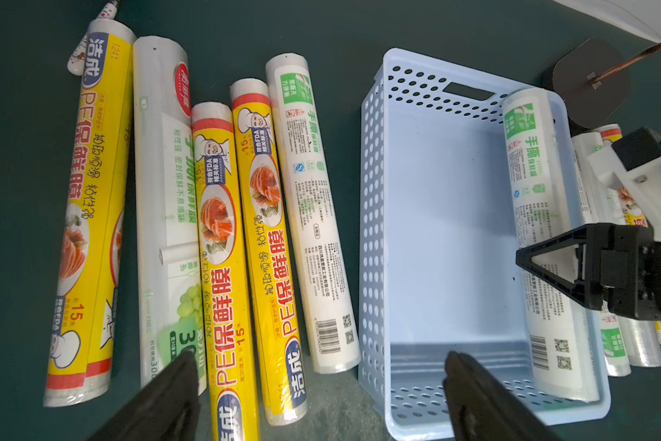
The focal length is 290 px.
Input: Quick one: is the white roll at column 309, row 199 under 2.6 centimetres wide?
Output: no
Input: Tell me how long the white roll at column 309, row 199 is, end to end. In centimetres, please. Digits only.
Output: 30
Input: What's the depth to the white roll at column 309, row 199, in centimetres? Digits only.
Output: 28
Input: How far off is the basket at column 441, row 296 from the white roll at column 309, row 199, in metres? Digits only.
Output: 0.20
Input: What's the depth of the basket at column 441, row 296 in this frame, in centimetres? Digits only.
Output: 35
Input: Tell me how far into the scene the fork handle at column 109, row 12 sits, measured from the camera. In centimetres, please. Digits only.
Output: 30
